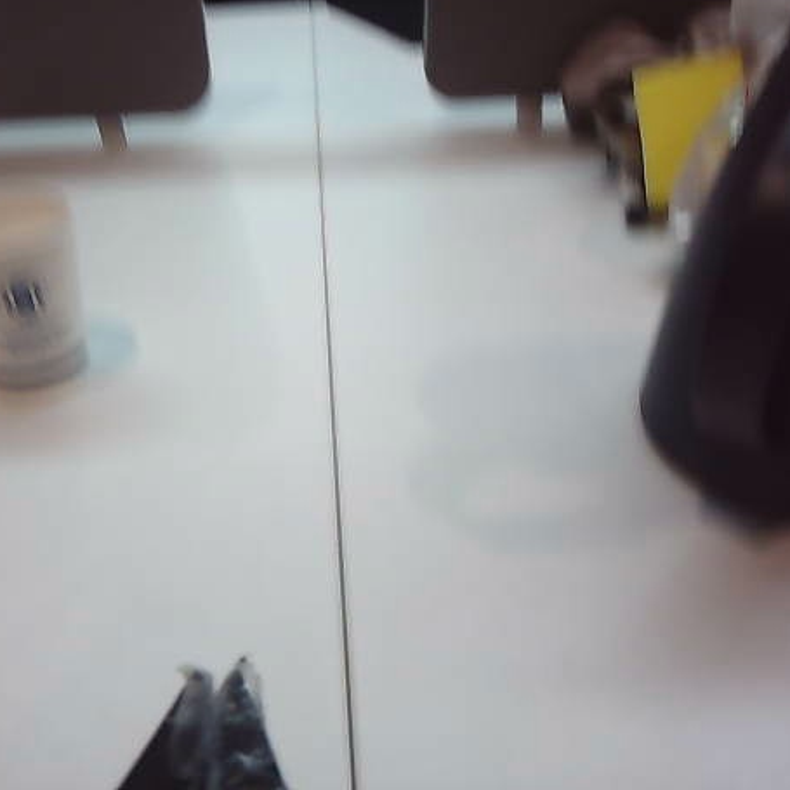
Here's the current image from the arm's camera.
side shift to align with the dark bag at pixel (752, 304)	0.158 metres to the right
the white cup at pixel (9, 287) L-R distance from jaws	0.130 metres to the left
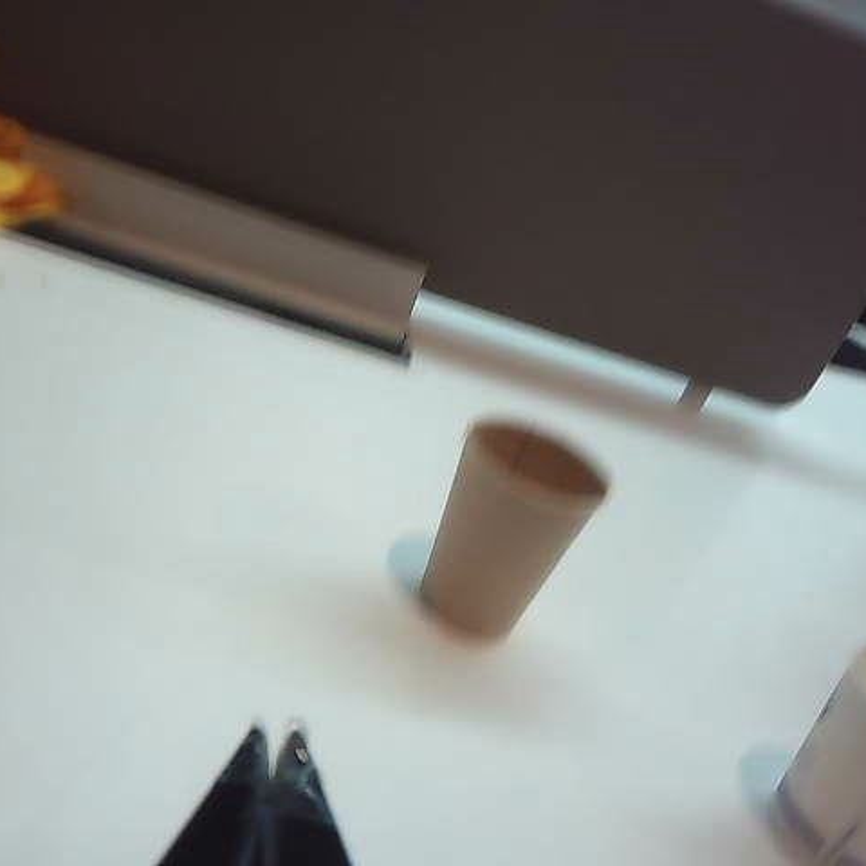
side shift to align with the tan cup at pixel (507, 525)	0.078 metres to the right
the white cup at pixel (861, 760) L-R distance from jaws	0.219 metres to the right
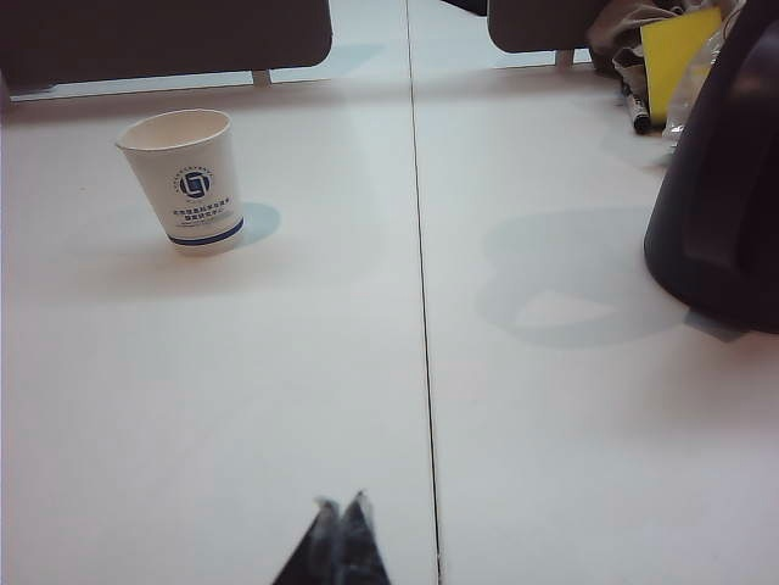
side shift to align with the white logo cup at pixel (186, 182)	0.132 metres to the left
